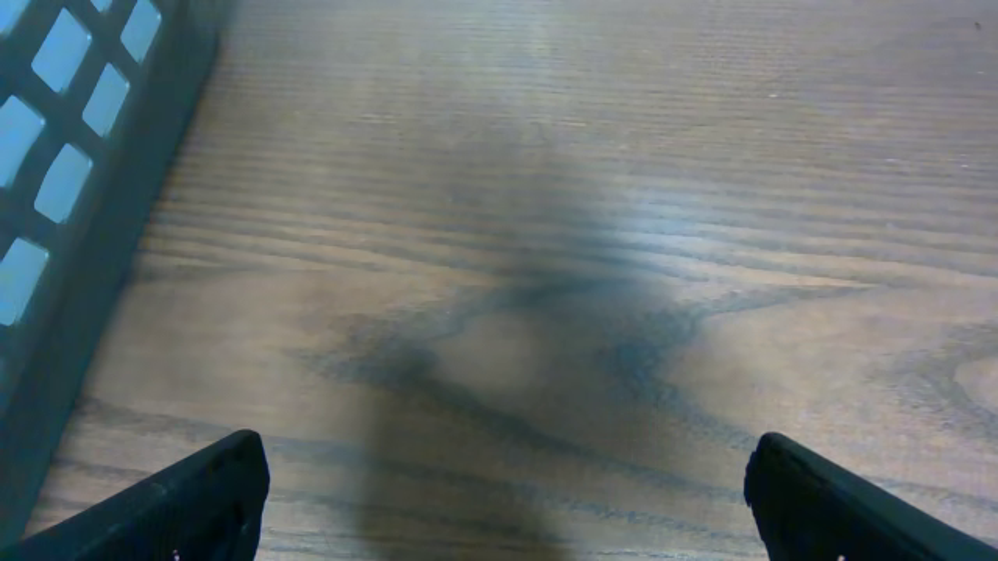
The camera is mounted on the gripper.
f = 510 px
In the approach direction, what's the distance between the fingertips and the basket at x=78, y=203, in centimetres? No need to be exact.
10
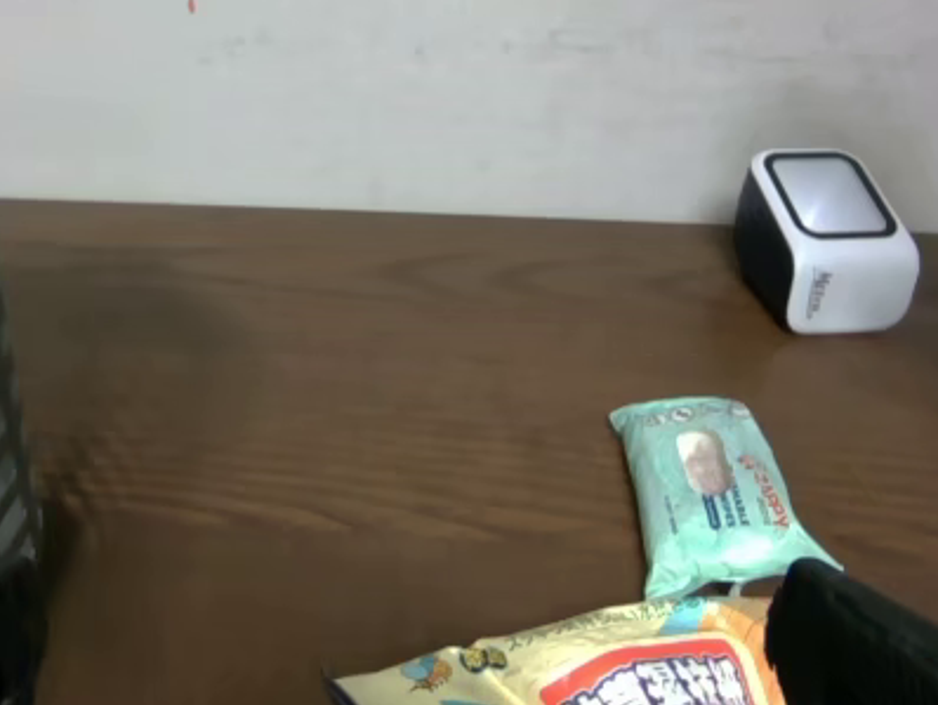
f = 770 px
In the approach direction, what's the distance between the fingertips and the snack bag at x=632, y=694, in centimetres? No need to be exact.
11
